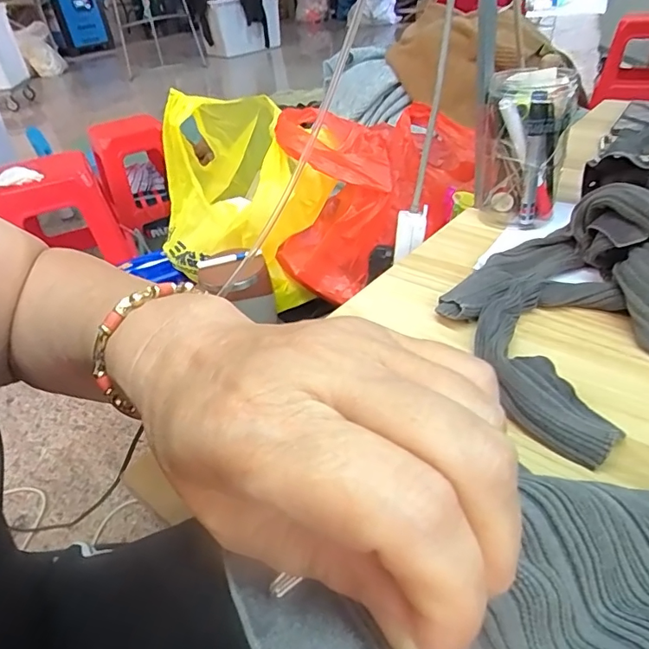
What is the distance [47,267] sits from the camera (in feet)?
0.923

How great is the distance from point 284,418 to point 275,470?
11 mm

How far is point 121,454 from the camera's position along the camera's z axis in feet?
4.140

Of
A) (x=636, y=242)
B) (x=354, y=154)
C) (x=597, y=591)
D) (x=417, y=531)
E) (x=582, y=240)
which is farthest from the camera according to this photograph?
(x=354, y=154)

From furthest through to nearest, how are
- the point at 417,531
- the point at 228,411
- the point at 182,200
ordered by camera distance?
1. the point at 182,200
2. the point at 228,411
3. the point at 417,531

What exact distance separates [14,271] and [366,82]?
76.6cm

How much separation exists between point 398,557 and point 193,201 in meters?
0.768

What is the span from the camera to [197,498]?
0.132 m

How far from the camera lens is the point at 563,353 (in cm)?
38.9

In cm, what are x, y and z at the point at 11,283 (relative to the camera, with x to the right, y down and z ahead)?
(-16.9, -2.2, 26.6)

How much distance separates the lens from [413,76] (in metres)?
0.890

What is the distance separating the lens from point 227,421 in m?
0.110

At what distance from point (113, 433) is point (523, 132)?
1.227m

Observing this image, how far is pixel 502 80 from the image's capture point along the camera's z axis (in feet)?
1.668

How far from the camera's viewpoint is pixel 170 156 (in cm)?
76.4

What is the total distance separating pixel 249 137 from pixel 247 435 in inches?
31.16

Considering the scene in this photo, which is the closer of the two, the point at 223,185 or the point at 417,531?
the point at 417,531

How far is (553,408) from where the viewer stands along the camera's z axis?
31.9 centimetres

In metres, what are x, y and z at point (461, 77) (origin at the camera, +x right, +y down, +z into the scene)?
(0.227, -0.408, 0.811)

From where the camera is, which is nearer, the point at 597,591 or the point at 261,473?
the point at 261,473

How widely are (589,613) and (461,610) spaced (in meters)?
0.097

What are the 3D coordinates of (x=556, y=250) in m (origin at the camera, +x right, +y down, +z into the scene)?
(0.235, -0.075, 0.496)

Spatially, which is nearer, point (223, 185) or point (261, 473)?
point (261, 473)
